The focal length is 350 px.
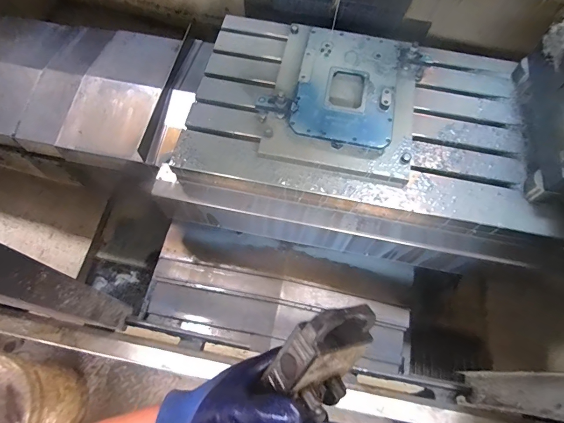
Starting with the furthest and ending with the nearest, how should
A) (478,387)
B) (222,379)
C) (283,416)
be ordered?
1. (478,387)
2. (222,379)
3. (283,416)

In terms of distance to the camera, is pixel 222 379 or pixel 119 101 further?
pixel 119 101

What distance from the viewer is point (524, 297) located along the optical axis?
3.955 ft

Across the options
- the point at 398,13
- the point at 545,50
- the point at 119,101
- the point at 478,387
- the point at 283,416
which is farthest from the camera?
the point at 398,13

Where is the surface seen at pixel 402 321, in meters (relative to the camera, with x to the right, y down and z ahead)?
(0.378, 0.346, 1.115)

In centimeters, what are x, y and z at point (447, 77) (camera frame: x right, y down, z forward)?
(48.5, -39.3, 103.8)

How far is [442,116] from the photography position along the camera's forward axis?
98.6cm

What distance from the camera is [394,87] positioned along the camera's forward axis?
0.95 meters

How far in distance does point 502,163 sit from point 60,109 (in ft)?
4.33

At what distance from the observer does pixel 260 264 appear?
1168 millimetres

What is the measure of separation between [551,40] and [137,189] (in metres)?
1.39

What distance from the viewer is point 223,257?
3.920 ft

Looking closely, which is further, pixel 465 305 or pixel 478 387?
pixel 465 305

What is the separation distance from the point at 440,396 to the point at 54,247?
1.36 m

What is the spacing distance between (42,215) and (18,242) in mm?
127

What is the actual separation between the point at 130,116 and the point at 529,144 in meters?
1.16

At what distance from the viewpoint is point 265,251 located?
3.879 ft

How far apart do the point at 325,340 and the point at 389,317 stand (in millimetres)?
941

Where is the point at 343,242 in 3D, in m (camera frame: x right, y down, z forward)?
(0.179, 0.090, 1.025)

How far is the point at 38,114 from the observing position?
3.701 ft

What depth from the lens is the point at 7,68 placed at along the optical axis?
1146mm

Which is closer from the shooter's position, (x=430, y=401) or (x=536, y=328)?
(x=430, y=401)

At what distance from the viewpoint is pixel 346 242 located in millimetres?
1019
